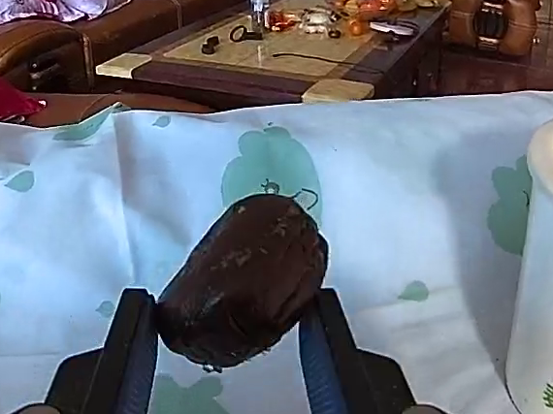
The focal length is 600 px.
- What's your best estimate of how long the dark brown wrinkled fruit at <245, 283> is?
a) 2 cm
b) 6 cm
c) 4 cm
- c
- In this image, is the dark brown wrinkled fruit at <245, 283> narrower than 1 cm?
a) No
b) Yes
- a
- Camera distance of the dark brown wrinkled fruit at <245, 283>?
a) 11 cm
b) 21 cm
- a
